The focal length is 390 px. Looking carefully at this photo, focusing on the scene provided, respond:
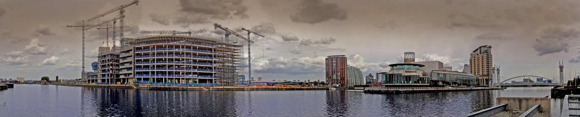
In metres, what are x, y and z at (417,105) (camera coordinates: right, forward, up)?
(24.16, 73.44, -8.84)

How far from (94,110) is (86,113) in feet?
13.5

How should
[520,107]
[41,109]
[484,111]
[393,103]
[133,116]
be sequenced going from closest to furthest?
[484,111], [520,107], [133,116], [41,109], [393,103]

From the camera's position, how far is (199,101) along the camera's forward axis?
78250 mm

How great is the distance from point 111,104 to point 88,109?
10178 mm

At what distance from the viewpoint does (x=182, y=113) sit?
54438mm

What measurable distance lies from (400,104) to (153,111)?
4582cm

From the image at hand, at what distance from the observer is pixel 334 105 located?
74.1m

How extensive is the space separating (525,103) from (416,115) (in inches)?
1144

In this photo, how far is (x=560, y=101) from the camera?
7944 centimetres

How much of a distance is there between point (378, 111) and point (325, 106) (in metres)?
11.9

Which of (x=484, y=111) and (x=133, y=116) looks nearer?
(x=484, y=111)

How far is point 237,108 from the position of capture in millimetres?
64125

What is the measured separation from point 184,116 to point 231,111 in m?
9.97

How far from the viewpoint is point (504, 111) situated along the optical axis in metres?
26.3

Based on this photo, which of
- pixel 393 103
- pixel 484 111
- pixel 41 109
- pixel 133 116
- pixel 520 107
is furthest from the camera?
pixel 393 103

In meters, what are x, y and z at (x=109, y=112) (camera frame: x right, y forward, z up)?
(-26.16, 56.31, -7.76)

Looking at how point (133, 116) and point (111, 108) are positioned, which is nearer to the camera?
point (133, 116)

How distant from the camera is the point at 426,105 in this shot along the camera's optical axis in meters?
73.1

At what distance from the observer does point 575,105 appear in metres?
24.6

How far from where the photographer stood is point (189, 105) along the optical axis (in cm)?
6731

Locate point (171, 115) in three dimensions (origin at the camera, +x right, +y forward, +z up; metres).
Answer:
(-15.92, 52.34, -7.60)

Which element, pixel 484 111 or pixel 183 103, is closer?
pixel 484 111
